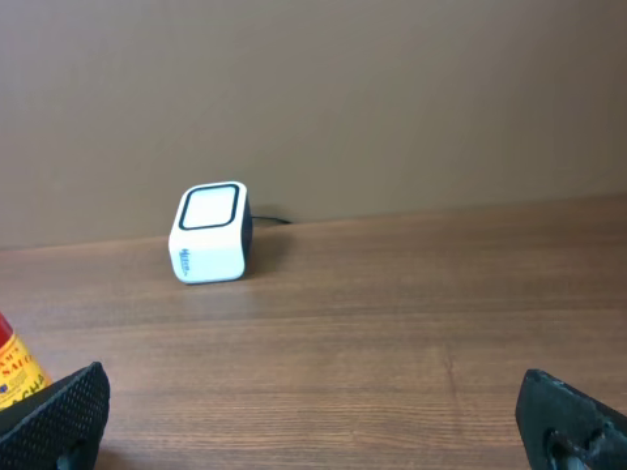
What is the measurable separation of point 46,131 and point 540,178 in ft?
2.338

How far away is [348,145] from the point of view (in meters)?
0.590

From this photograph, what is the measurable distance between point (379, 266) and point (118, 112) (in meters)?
0.423

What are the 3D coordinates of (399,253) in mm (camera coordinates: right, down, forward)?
(105, 23, 521)

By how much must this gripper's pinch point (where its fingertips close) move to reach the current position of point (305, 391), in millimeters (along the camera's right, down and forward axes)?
(-7, 91, 246)

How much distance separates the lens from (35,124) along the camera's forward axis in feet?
2.014

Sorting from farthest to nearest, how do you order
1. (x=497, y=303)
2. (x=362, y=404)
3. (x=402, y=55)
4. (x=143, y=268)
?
(x=143, y=268) → (x=402, y=55) → (x=497, y=303) → (x=362, y=404)

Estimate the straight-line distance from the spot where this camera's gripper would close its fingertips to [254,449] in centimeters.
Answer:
23.9

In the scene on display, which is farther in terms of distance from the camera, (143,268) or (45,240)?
(45,240)

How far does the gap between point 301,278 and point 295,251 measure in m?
0.072

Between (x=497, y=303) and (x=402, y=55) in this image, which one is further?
(x=402, y=55)

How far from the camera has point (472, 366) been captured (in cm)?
34.0

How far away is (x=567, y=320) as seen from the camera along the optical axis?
375mm

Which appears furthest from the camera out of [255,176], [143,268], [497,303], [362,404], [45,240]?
[45,240]

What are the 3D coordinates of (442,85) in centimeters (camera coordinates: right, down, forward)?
(16.6, -19.3, 54.5)

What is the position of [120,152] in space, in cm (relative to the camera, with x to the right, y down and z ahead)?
(-28.4, -12.3, 62.3)

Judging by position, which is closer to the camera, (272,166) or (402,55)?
(402,55)

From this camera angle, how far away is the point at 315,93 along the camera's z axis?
562mm

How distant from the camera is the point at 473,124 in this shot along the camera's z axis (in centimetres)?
56.4

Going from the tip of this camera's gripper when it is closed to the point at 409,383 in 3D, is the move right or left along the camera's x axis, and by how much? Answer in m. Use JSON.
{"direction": "right", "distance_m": 0.076}

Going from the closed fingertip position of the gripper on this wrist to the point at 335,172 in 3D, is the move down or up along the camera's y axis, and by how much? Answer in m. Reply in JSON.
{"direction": "up", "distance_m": 0.124}

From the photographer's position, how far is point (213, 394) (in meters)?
0.352

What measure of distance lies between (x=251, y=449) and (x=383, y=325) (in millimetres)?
165

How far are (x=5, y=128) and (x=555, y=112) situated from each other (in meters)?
0.774

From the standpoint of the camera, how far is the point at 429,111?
0.560 meters

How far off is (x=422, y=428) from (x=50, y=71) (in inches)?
24.96

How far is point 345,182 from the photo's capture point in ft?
2.017
